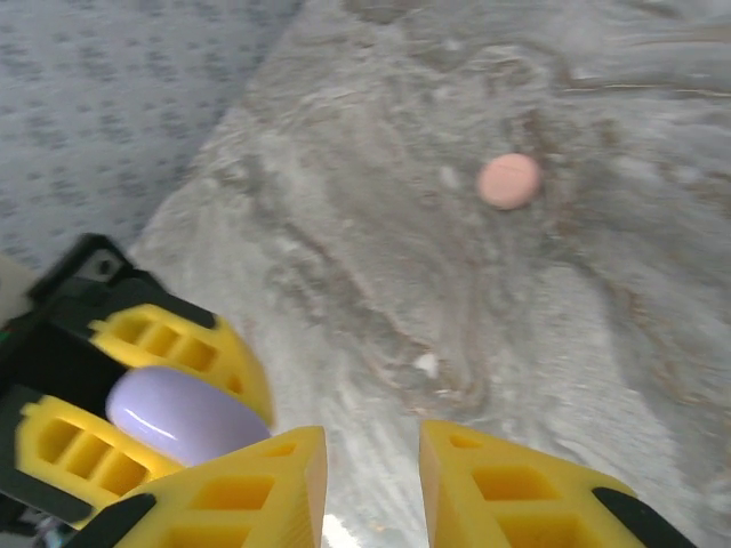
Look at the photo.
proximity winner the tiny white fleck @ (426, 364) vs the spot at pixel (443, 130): The tiny white fleck @ (426, 364).
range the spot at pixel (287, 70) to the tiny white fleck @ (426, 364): 50.3 centimeters.
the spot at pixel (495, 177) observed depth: 37.4 centimeters.
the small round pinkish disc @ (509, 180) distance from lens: 36.5 centimeters.
